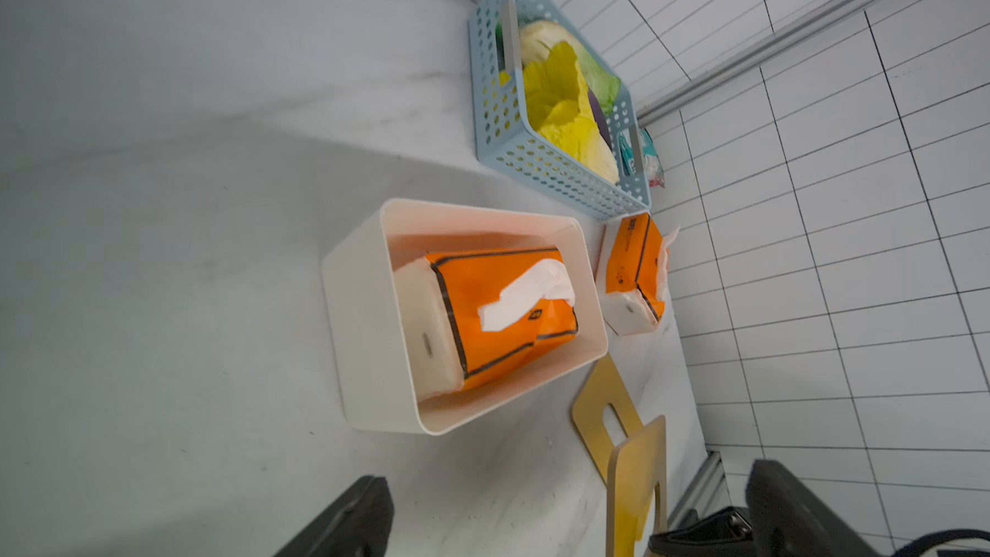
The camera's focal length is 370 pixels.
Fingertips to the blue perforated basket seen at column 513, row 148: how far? 0.350 m
